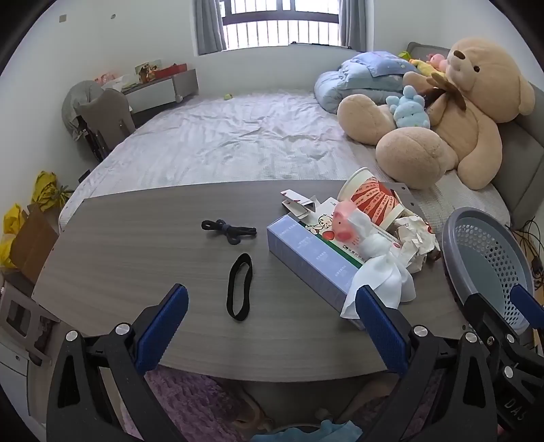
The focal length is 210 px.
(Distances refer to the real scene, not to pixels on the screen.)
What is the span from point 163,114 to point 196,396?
1.558m

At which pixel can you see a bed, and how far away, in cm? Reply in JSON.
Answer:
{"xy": [218, 143], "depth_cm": 71.2}

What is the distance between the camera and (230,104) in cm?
112.7

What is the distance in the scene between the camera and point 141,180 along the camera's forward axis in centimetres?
58.2

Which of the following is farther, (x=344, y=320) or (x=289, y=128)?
(x=289, y=128)

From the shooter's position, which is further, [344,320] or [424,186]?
[424,186]

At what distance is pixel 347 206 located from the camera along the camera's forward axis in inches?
9.09

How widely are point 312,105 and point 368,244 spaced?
1.140 m

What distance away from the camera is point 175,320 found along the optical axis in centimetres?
9.1

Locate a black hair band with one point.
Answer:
[240, 287]

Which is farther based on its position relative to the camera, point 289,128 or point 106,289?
point 289,128

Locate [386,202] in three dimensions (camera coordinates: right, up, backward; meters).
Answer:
(0.146, 0.033, -0.238)

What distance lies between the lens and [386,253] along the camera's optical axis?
7.49 inches

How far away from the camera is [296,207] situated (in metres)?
0.275

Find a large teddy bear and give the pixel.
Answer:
(459,112)

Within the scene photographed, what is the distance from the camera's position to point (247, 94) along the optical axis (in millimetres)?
1289

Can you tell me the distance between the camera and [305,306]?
0.214m

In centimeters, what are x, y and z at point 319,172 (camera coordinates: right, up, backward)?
(13.0, 15.3, -55.5)

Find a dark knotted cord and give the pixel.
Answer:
[228, 230]

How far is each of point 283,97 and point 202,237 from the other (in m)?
1.257

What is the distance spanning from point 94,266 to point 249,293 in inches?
10.87
